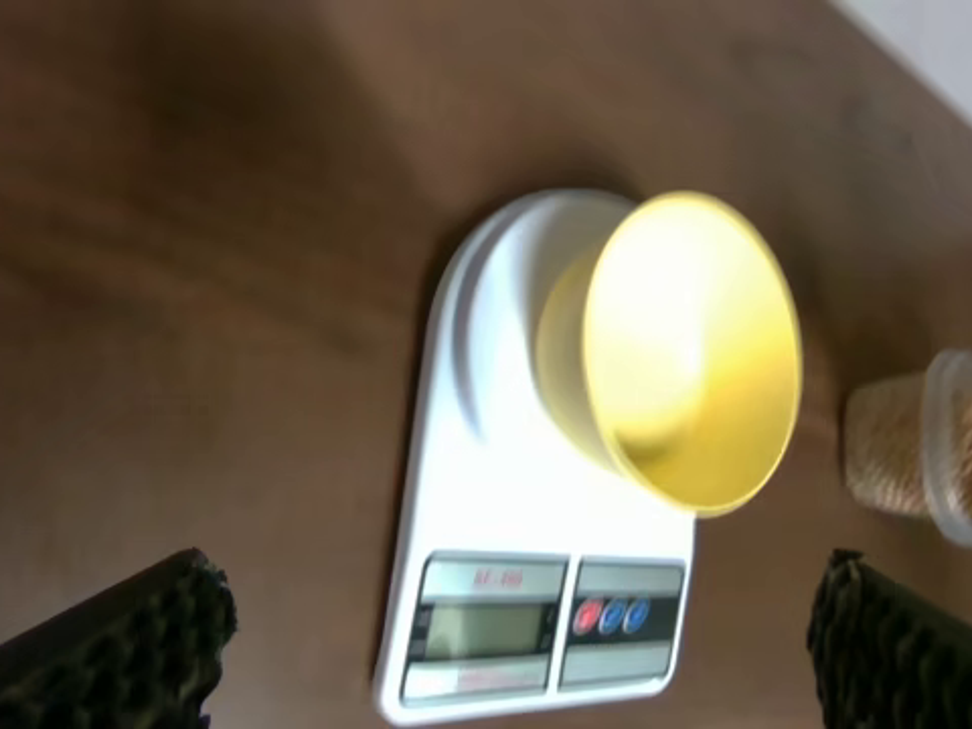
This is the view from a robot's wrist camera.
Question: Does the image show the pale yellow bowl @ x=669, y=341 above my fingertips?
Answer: Yes.

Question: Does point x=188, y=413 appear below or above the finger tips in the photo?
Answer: Point x=188, y=413 appears above the finger tips in the photo.

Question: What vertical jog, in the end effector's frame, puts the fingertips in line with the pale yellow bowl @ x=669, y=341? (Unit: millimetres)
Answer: It's 49 millimetres down in the gripper's frame.

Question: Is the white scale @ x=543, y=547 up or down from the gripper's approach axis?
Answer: Shift down.

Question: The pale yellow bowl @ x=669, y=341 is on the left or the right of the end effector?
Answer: Right, I think.

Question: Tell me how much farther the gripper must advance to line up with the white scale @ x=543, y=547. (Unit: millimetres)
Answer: The white scale @ x=543, y=547: 139 millimetres.

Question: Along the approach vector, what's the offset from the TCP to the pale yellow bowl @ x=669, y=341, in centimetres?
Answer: About 20.1 centimetres.

